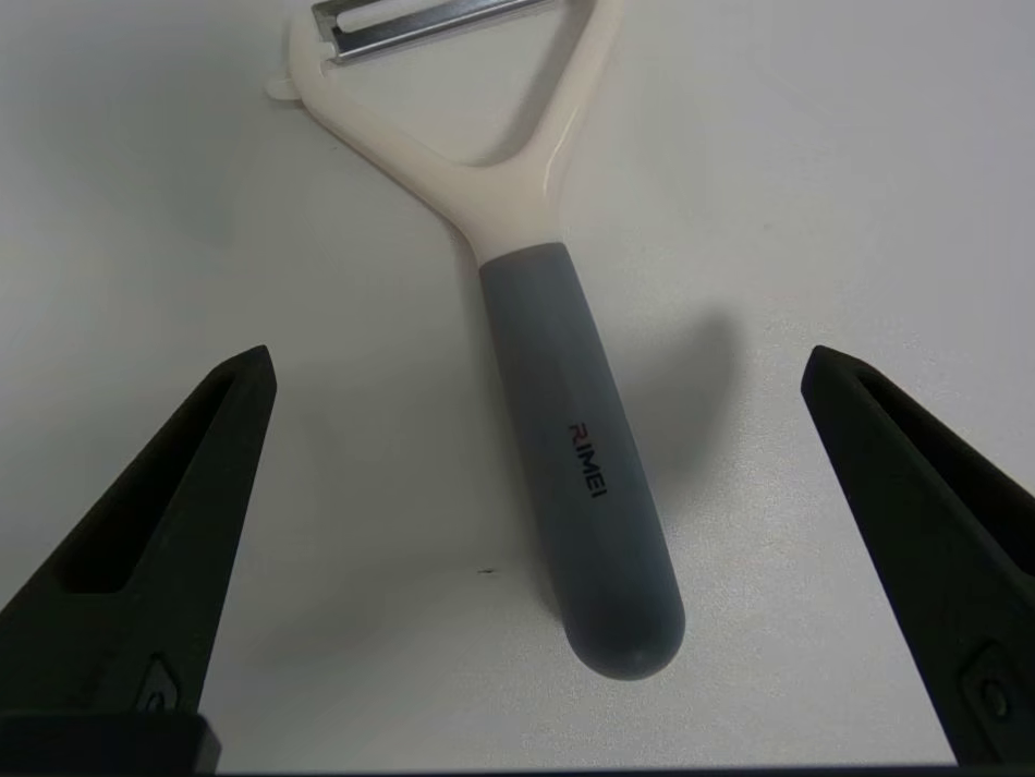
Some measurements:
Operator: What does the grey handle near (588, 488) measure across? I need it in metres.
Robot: 0.021
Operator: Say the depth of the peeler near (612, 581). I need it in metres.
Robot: 0.127
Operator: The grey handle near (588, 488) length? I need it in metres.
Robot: 0.082
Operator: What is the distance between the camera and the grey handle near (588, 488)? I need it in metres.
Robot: 0.126
